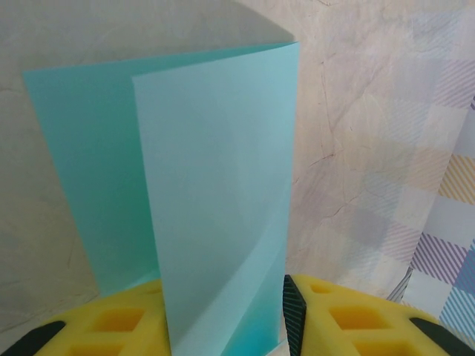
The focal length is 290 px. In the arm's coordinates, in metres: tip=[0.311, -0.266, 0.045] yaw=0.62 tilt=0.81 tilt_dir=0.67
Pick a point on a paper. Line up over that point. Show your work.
Paper: at (236, 214)
Where the gripper would land: (230, 285)
Offset right in the image: about 0.005 m
Offset up in the image: about 0.024 m
Image right, in the arm's axes = (cos(yaw), sin(yaw)) = (cos(0.62), sin(0.62)) = (0.814, 0.581)
Image up, in the arm's axes = (-sin(yaw), cos(yaw)) = (-0.581, 0.814)
Move = offset right * image right + offset up * image up = 0.005 * (0.814, 0.581) + 0.024 * (-0.581, 0.814) = (-0.010, 0.022) m
Target = tip + move = (0.311, -0.266) + (-0.010, 0.022) = (0.301, -0.244) m
Distance to move = sqrt((-0.010)^2 + 0.022^2) = 0.024 m
Lined up already (within 0.02 m)? 0.024 >= 0.02, so no
